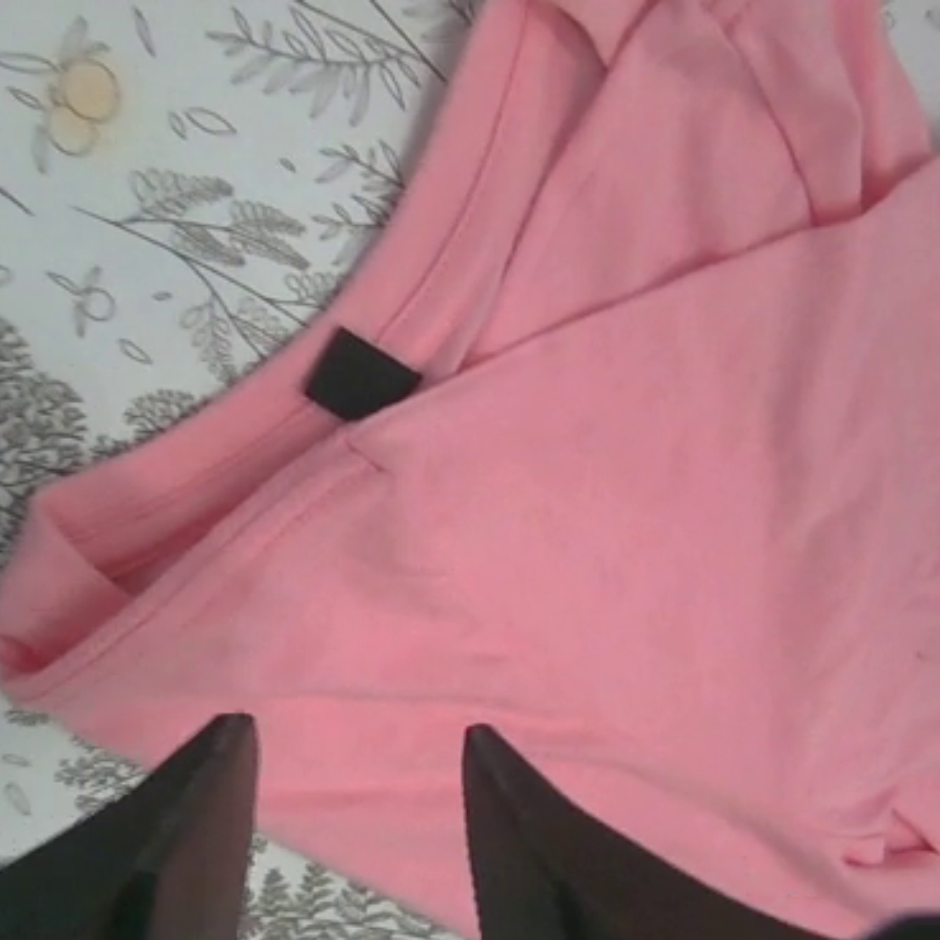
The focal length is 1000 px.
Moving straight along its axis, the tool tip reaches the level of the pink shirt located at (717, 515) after 10 cm.
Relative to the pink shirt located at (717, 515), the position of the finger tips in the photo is lower.
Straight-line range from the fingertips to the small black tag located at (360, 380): 9 cm.
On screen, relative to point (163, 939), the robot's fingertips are higher.
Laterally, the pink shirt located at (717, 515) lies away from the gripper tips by 9 cm right.
